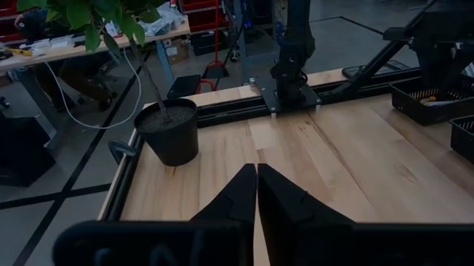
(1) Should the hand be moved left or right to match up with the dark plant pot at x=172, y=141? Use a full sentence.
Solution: Relative to the end effector, the dark plant pot at x=172, y=141 falls on the left.
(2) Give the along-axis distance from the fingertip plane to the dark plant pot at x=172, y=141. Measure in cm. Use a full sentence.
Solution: The forward offset of the dark plant pot at x=172, y=141 from the gripper's fingertips along the tool axis is 30.5cm.
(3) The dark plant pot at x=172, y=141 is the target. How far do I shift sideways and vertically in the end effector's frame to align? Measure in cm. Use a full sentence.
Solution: The alignment correction needed for the dark plant pot at x=172, y=141 in the gripper's own frame is 13.1cm left and 10.2cm down.
